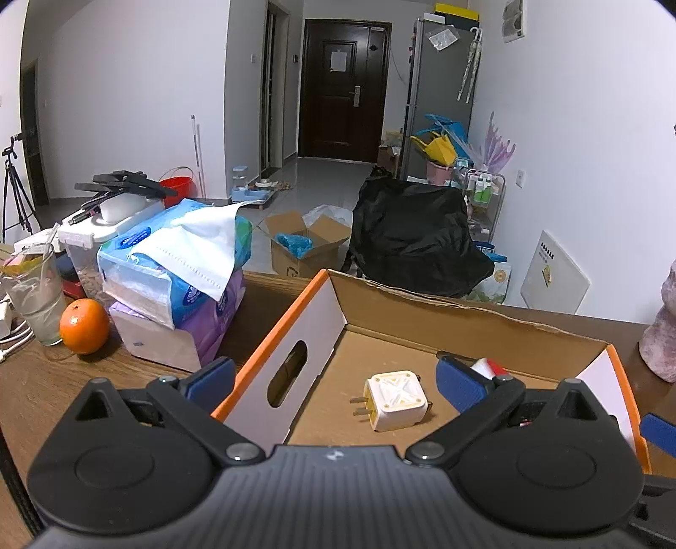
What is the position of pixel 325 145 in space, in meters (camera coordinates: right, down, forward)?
(-0.150, -1.909, 4.130)

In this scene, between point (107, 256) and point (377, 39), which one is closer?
point (107, 256)

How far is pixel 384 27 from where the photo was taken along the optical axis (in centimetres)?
309.7

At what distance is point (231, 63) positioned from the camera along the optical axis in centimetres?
194.5

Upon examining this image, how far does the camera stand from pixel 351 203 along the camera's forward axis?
2781mm

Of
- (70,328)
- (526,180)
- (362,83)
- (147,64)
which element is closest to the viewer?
(70,328)

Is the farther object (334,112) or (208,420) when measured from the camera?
(334,112)

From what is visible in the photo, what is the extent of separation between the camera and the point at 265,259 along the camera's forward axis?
180.2 centimetres

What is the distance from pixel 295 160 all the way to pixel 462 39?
2.700m

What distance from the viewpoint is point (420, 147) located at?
2.326m

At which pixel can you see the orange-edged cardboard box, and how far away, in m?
(464, 333), 0.294 m

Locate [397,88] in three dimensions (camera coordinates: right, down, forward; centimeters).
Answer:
(80.5, -257.0, 357.5)

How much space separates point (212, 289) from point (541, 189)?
144.8 cm

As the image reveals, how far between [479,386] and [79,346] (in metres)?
0.354

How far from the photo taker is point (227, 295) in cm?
31.5

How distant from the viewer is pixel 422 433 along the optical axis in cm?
23.7

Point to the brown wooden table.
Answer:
(38,380)

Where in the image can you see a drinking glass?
(36, 295)

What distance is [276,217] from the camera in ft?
5.791

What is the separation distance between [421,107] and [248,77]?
5.045 feet

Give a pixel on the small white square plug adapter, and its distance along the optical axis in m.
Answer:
(395, 400), 0.229 m

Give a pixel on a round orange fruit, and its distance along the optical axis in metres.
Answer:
(85, 326), 0.248 metres
